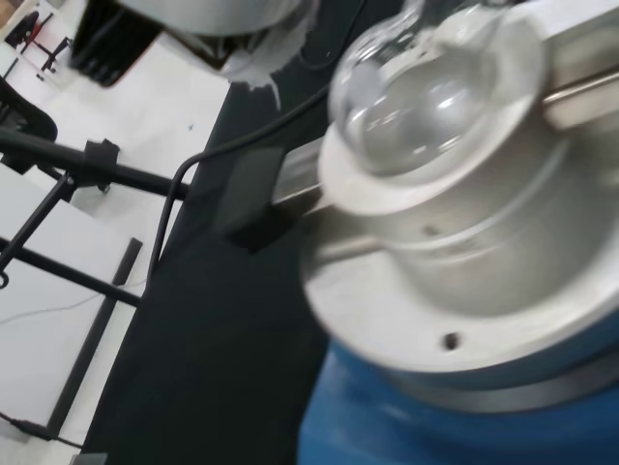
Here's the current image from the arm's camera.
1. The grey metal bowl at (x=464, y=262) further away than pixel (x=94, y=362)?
No
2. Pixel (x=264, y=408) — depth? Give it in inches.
13.3 inches
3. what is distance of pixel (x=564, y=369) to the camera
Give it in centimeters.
15.0 centimeters
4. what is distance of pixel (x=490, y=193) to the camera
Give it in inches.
6.0 inches
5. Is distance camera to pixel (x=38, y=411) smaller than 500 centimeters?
Yes
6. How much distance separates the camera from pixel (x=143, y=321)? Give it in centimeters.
49.9 centimeters
